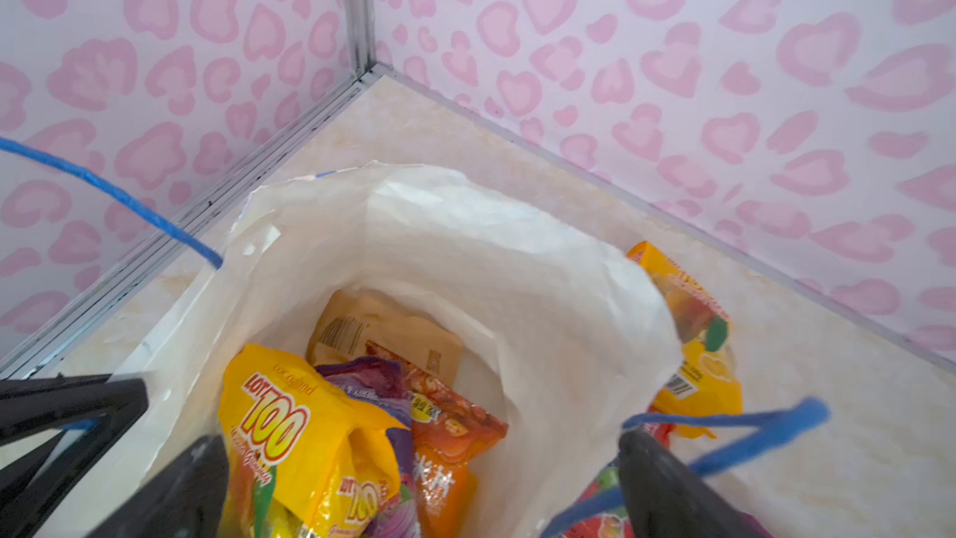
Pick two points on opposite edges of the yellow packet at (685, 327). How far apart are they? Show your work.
Physical size ≈ 14.8 cm
Opposite edges: (675, 263), (699, 415)
Size in pixels = √((699 - 675)² + (415 - 263)²) = 154 px
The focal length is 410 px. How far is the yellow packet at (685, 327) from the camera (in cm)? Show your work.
Depth = focal length · physical size / size in pixels = 410 · 14.8 / 154 = 39.4 cm
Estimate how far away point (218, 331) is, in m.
0.223
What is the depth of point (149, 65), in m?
0.465
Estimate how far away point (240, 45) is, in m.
0.548
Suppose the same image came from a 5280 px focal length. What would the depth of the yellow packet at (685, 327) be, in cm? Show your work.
Depth = focal length · physical size / size in pixels = 5280 · 14.8 / 154 = 507.4 cm
